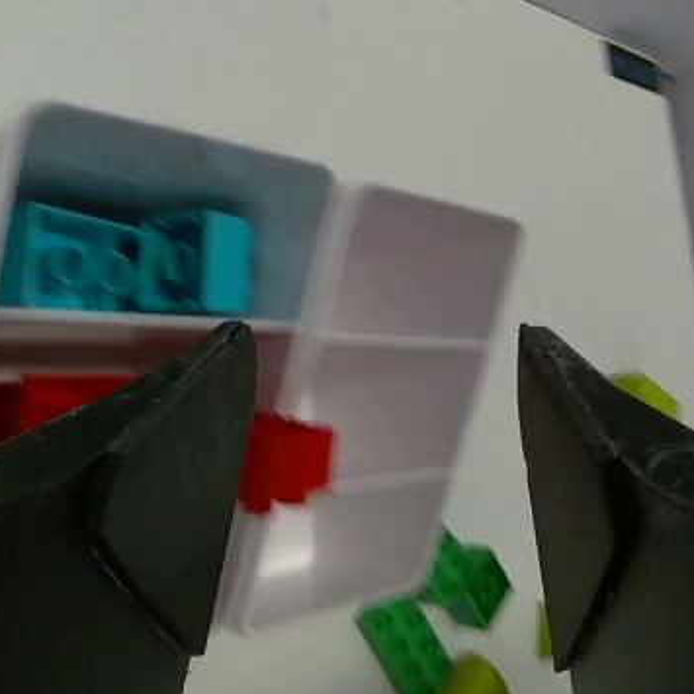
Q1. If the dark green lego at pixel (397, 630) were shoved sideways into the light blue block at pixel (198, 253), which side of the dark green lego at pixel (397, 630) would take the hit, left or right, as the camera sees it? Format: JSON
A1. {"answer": "left"}

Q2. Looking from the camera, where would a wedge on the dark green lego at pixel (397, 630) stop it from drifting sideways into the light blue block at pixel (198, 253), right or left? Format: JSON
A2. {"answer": "left"}

